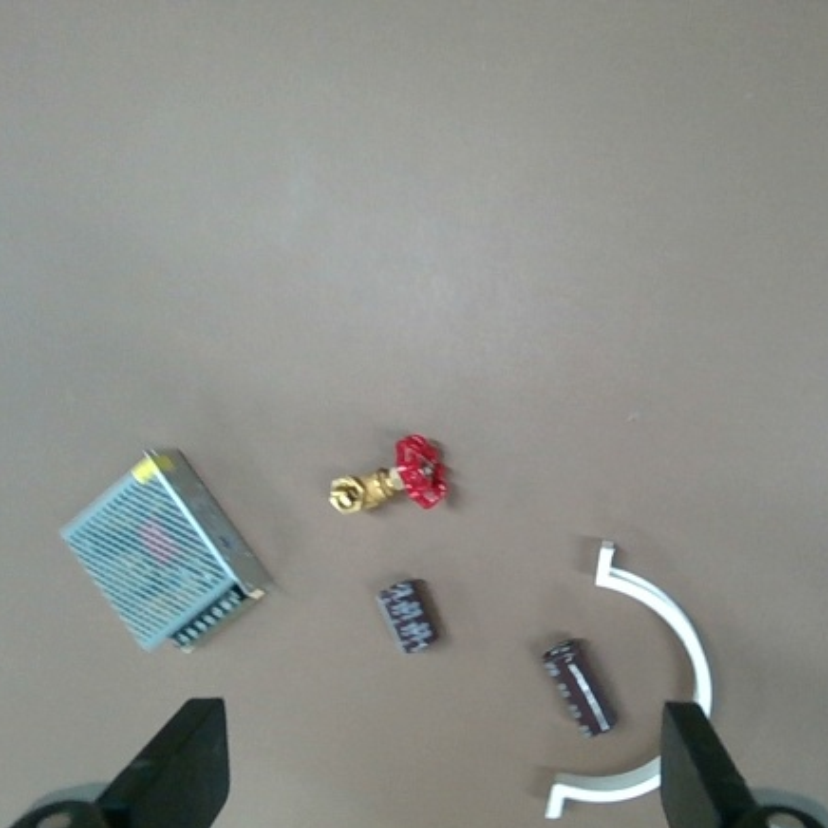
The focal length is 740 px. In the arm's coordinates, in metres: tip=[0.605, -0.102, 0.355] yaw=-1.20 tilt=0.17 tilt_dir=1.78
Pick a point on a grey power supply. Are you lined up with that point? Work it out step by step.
Grey power supply: at (162, 551)
Going straight down, the gripper lands at: (564, 520)
Gap right in the image ≈ -0.293 m
Gap up in the image ≈ -0.019 m
Image right, in the arm's axes = (cos(yaw), sin(yaw)) = (cos(-1.20), sin(-1.20)) = (0.362, -0.932)
Image up, in the arm's axes = (-sin(yaw), cos(yaw)) = (0.932, 0.362)
Move = gap right × image right + gap up × image up = -0.293 × (0.362, -0.932) + (-0.019) × (0.932, 0.362) = (-0.124, 0.266) m
Goal = tip + move = (0.605, -0.102) + (-0.124, 0.266) = (0.481, 0.164) m
Length of the move = √((-0.124)² + 0.266²) = 0.293 m
Lined up (within 0.02 m)? 0.293 ≥ 0.02, so no
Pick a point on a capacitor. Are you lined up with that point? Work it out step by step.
Capacitor: at (578, 688)
Going straight down, the gripper lands at: (564, 520)
Gap right in the image ≈ 0.009 m
Gap up in the image ≈ -0.112 m
Image right, in the arm's axes = (cos(yaw), sin(yaw)) = (cos(-1.20), sin(-1.20)) = (0.362, -0.932)
Image up, in the arm's axes = (-sin(yaw), cos(yaw)) = (0.932, 0.362)
Move = gap right × image right + gap up × image up = 0.009 × (0.362, -0.932) + (-0.112) × (0.932, 0.362) = (-0.101, -0.049) m
Goal = tip + move = (0.605, -0.102) + (-0.101, -0.049) = (0.504, -0.151) m
Length of the move = √((-0.101)² + (-0.049)²) = 0.112 m
Lined up (within 0.02 m)? 0.112 ≥ 0.02, so no
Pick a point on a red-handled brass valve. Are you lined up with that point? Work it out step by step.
Red-handled brass valve: at (413, 477)
Going straight down, the gripper lands at: (564, 520)
Gap right in the image ≈ -0.096 m
Gap up in the image ≈ 0.035 m
Image right, in the arm's axes = (cos(yaw), sin(yaw)) = (cos(-1.20), sin(-1.20)) = (0.362, -0.932)
Image up, in the arm's axes = (-sin(yaw), cos(yaw)) = (0.932, 0.362)
Move = gap right × image right + gap up × image up = -0.096 × (0.362, -0.932) + 0.035 × (0.932, 0.362) = (-0.002, 0.102) m
Goal = tip + move = (0.605, -0.102) + (-0.002, 0.102) = (0.603, 0.000) m
Length of the move = √((-0.002)² + 0.102²) = 0.102 m
Lined up (within 0.02 m)? 0.102 ≥ 0.02, so no
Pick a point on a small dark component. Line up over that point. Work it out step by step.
Small dark component: at (411, 616)
Going straight down, the gripper lands at: (564, 520)
Gap right in the image ≈ -0.107 m
Gap up in the image ≈ -0.065 m
Image right, in the arm's axes = (cos(yaw), sin(yaw)) = (cos(-1.20), sin(-1.20)) = (0.362, -0.932)
Image up, in the arm's axes = (-sin(yaw), cos(yaw)) = (0.932, 0.362)
Move = gap right × image right + gap up × image up = -0.107 × (0.362, -0.932) + (-0.065) × (0.932, 0.362) = (-0.099, 0.076) m
Goal = tip + move = (0.605, -0.102) + (-0.099, 0.076) = (0.506, -0.026) m
Length of the move = √((-0.099)² + 0.076²) = 0.125 m
Lined up already (within 0.02 m)? 0.125 ≥ 0.02, so no
